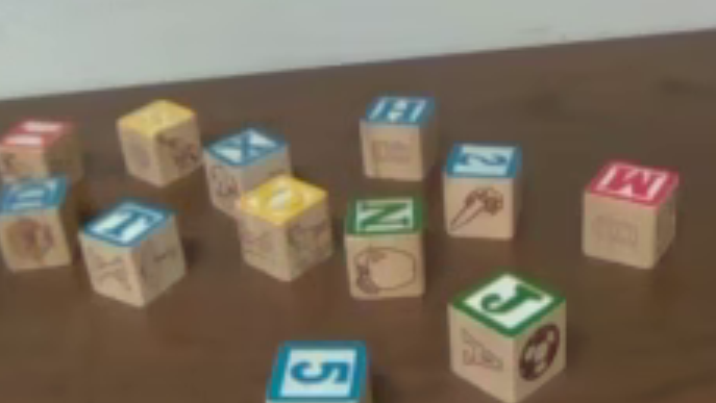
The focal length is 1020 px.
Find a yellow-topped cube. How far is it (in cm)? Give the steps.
Pixel: (157, 132)
Opposite edges: (148, 104), (173, 178)
Apparent span = sqrt((173 - 148)^2 + (178 - 104)^2) = 78 px
True span ≈ 4.0 cm
Depth = focal length * true span / apparent span = 1020 * 4.0 / 78 = 52.3 cm
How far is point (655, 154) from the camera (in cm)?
48.4
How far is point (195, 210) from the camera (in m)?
0.49
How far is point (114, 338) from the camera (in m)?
0.41
